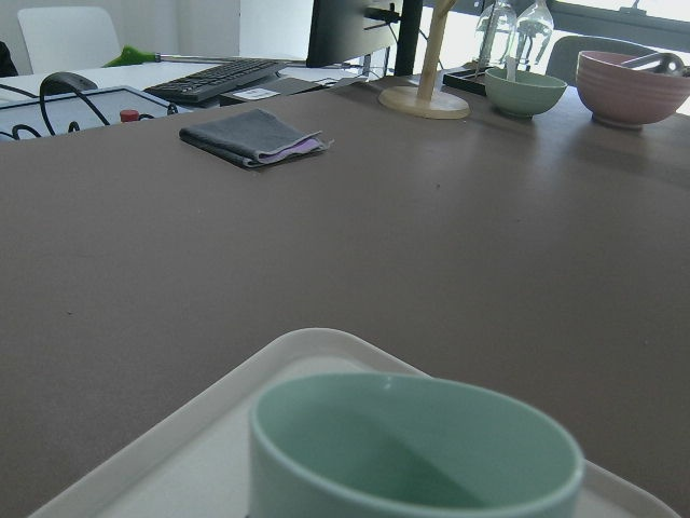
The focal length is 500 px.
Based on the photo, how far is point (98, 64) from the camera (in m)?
1.881

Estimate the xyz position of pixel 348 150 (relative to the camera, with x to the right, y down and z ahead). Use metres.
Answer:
(0.004, -0.134, 0.603)

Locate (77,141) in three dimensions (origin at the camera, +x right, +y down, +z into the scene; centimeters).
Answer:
(-28.5, -12.8, 53.2)

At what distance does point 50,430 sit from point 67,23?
6.543 feet

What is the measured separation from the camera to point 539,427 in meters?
0.148

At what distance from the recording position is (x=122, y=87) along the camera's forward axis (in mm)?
967

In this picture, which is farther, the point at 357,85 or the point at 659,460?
the point at 357,85

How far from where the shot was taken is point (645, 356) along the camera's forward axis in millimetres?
323

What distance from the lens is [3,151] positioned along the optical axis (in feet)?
1.601

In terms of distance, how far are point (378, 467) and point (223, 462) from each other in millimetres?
94

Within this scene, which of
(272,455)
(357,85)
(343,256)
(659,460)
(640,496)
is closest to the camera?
(272,455)

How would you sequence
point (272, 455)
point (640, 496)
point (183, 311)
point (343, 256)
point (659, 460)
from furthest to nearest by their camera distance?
1. point (343, 256)
2. point (183, 311)
3. point (659, 460)
4. point (640, 496)
5. point (272, 455)

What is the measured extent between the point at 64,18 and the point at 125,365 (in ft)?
6.445

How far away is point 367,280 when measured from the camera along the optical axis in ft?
1.197

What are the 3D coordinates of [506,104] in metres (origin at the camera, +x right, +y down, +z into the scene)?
(0.260, -0.256, 0.812)

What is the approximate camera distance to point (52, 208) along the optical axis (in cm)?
40.4

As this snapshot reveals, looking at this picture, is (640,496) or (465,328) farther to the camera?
(465,328)

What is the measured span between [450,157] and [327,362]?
0.410m

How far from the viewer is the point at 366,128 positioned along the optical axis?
68.4cm

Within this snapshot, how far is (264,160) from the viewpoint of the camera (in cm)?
52.8

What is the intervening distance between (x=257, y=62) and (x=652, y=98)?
3.221ft

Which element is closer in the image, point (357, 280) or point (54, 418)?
point (54, 418)

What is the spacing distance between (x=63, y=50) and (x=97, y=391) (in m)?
1.945
